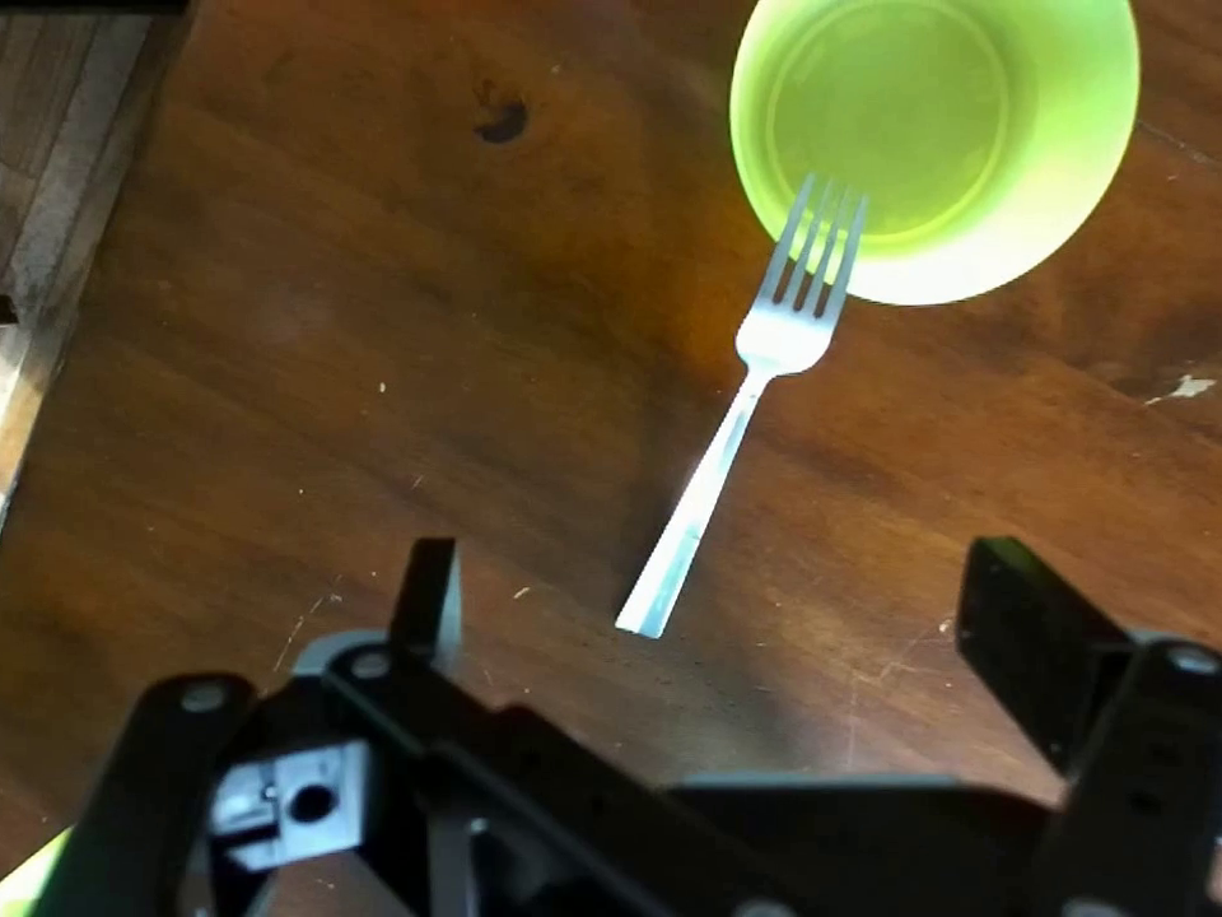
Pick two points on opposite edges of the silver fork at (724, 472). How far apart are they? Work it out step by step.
True size: about 18.3 cm
Edges: (653, 637), (847, 190)
Size in the image = sqrt((847 - 653)^2 + (637 - 190)^2) = 487 px
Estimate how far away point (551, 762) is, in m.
0.089
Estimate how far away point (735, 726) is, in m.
0.383
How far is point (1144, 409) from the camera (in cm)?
34.4
